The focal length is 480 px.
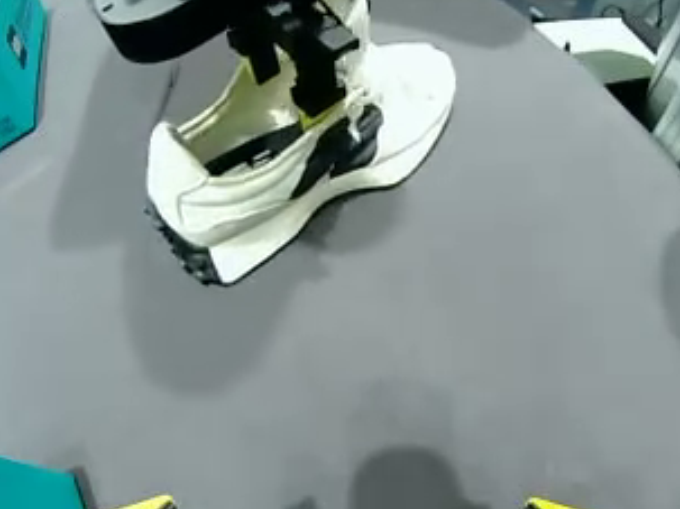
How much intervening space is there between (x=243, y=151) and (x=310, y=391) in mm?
185

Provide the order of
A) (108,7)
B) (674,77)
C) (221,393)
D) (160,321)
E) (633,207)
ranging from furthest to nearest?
1. (674,77)
2. (633,207)
3. (160,321)
4. (221,393)
5. (108,7)

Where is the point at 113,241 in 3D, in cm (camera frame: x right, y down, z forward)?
(-19.3, -1.8, 37.5)

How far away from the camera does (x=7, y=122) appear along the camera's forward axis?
0.43 m

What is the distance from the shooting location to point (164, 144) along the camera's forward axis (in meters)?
0.27

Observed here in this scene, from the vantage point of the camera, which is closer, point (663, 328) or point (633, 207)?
point (663, 328)

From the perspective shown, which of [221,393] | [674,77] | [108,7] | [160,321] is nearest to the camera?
[108,7]

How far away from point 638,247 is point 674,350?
9.7cm

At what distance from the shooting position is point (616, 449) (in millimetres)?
272

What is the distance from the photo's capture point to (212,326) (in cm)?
33.2

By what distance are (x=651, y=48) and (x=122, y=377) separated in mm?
1223

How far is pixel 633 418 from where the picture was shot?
282mm

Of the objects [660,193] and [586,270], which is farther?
[660,193]

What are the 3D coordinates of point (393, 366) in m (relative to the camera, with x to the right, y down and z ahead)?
(0.036, 0.075, 0.312)

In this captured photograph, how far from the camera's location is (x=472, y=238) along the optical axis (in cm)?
36.3

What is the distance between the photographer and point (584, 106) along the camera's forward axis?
1.472 feet

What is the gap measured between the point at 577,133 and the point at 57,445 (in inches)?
21.12

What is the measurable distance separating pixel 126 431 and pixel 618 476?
34.9cm

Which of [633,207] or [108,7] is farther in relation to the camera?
[633,207]

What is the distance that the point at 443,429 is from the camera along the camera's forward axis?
288 mm

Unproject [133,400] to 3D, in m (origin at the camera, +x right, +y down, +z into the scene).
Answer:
(-0.149, 0.098, 0.304)

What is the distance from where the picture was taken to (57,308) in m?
0.34

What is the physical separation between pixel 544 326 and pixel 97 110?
495 mm
